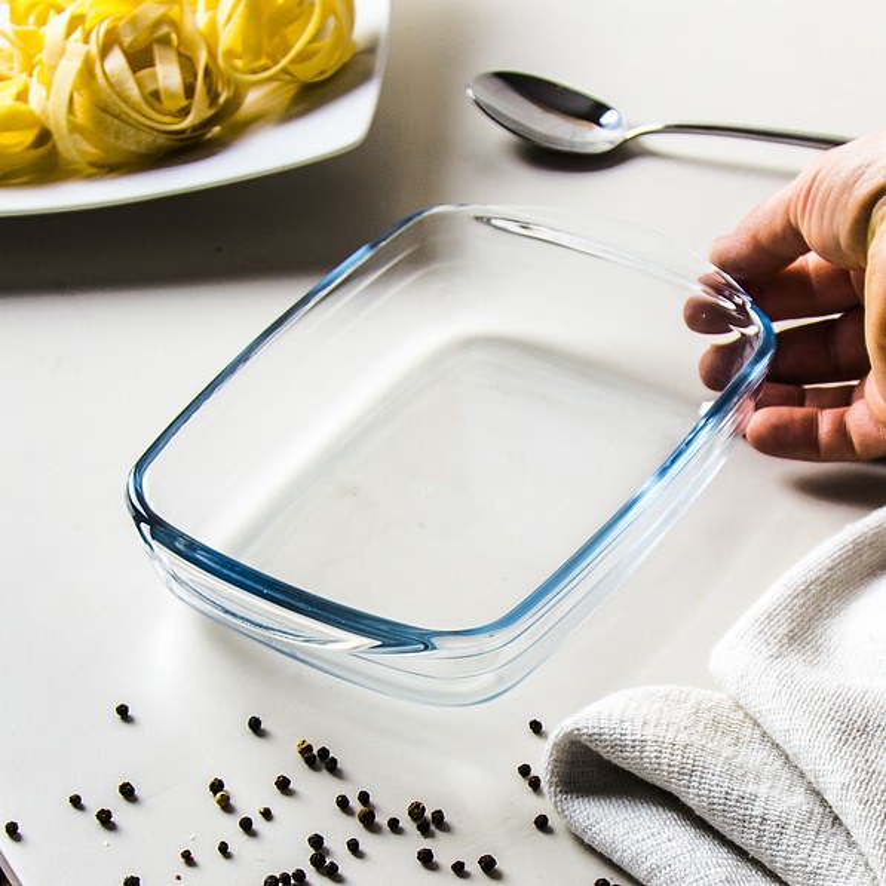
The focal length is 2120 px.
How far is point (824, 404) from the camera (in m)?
0.73
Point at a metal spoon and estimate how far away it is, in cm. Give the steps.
Position in the image: (592, 116)
Endpoints: (468, 92), (848, 140)
Span in the image = √((848 − 468)² + (140 − 92)²) = 383 px
Actual span ≈ 15.3 cm
Distance from the camera = focal length × actual span ÷ span in the image = 2120 × 15.3 ÷ 383 = 84.7 cm
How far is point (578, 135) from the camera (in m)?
0.84
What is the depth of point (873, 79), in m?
0.86
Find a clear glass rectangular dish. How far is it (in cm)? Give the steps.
Position in the image: (453, 447)
Endpoints: (172, 589), (747, 300)
Span in the image = √((747 − 172)² + (589 − 300)²) = 644 px
Actual span ≈ 22.3 cm
Distance from the camera = focal length × actual span ÷ span in the image = 2120 × 22.3 ÷ 644 = 73.4 cm
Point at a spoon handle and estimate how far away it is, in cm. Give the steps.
Position in the image: (744, 132)
Endpoints: (631, 129), (848, 138)
Span in the image = √((848 − 631)² + (138 − 129)²) = 217 px
Actual span ≈ 8.4 cm
Distance from the camera = focal length × actual span ÷ span in the image = 2120 × 8.4 ÷ 217 = 82.1 cm
